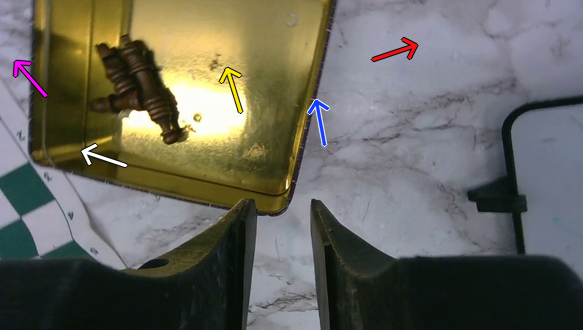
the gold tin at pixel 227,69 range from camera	8.8 inches.
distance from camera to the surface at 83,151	9.0 inches.
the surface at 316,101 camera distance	9.2 inches.
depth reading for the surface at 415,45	8.8 inches.
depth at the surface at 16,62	8.9 inches.
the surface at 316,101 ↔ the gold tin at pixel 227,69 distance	2.8 inches.
